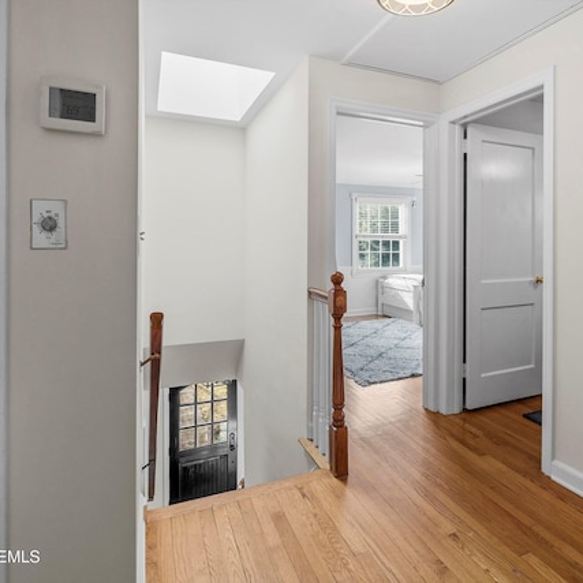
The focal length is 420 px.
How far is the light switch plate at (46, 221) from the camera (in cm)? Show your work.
Endpoints: (48, 199), (48, 249)
Actual size ≈ 13.4 cm
Apparent size = 249 − 199 = 50 px
Distance = focal length × actual size ÷ apparent size = 420 × 13.4 ÷ 50 = 112.6 cm
